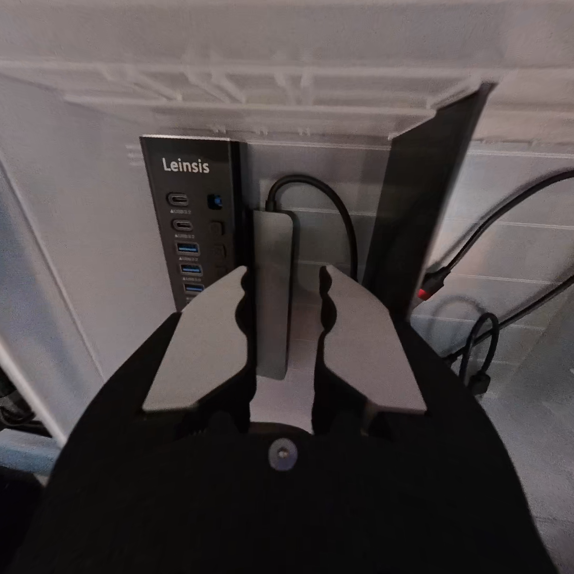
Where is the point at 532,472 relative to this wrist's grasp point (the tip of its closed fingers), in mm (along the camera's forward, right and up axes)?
(104, 254, -201)

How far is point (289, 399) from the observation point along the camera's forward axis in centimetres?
23.1

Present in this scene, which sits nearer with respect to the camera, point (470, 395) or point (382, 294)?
point (470, 395)

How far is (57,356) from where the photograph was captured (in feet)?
0.80

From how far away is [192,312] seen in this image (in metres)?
0.09

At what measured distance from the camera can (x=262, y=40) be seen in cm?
4.9

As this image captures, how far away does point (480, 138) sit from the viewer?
0.12 meters

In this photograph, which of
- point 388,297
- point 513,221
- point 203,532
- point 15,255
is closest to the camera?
point 203,532

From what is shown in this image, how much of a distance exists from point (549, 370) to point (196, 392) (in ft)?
0.85

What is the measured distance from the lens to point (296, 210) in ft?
0.49

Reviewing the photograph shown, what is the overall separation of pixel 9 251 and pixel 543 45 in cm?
30.2

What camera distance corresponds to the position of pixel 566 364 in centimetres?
18.1

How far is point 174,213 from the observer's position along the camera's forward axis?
131 mm

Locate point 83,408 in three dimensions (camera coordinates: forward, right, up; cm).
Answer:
(28.0, -23.6, -14.1)

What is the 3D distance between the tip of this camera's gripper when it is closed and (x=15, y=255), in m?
0.22

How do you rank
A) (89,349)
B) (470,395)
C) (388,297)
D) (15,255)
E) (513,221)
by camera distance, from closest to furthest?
(470,395)
(388,297)
(513,221)
(15,255)
(89,349)

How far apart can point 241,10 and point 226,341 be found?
0.08 m

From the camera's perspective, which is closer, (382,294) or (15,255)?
(382,294)

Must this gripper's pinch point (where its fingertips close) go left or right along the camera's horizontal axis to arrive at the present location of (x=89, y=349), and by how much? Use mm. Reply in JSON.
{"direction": "left", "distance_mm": 189}

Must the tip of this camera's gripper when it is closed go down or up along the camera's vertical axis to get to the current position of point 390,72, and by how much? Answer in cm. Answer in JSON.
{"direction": "up", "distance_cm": 4.1}

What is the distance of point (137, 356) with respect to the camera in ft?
0.24

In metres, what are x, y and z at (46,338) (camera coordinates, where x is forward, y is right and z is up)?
(0.232, -0.232, -0.050)

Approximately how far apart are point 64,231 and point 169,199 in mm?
109

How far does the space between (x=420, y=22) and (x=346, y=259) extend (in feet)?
0.40

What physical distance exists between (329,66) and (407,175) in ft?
0.19

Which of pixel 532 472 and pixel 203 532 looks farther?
pixel 532 472

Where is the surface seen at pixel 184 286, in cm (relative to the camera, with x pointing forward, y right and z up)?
(15.3, -6.5, 0.0)
